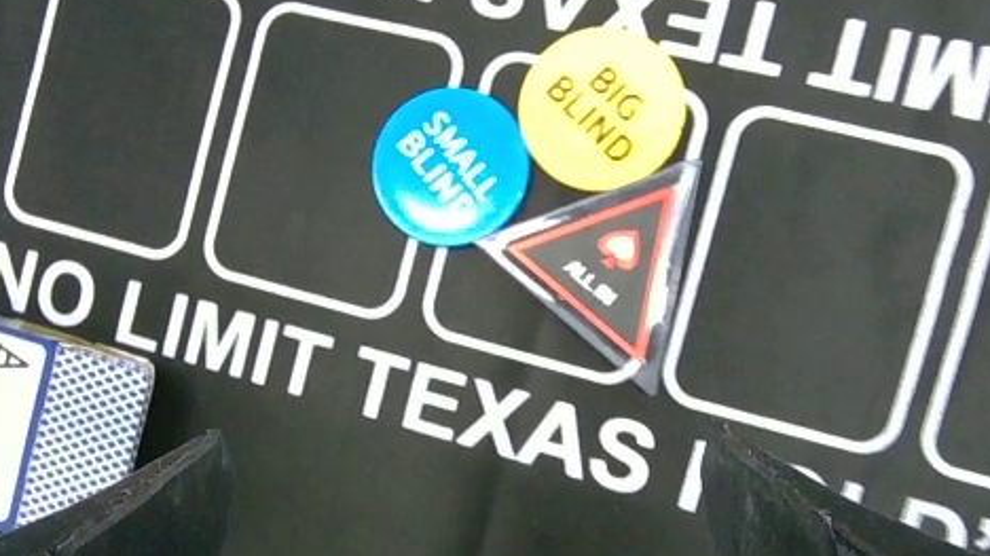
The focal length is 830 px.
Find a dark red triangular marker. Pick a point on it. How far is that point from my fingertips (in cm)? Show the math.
Where the fingertips would meet: pixel (464, 456), depth: about 14.9 cm
Dark red triangular marker: pixel (599, 258), depth: about 25.3 cm
Ahead = object depth - fingertip depth = 25.3 - 14.9 = 10.4 cm
Right of the fingertips: about 3.7 cm
Down from the fingertips: about -4.6 cm
Distance = sqrt(ahead^2 + right^2 + down^2) = sqrt(10.4^2 + 3.7^2 + (-4.6)^2) = 12.0 cm
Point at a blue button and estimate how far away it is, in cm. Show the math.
Location: (453, 161)
Edges: (451, 89), (451, 246)
Apparent size = 246 - 89 = 157 px
Real size: about 4.9 cm
Depth = focal length * real size / apparent size = 830 * 4.9 / 157 = 25.9 cm
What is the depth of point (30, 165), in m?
0.29
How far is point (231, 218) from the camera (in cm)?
27.8
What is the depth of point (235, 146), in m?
0.28
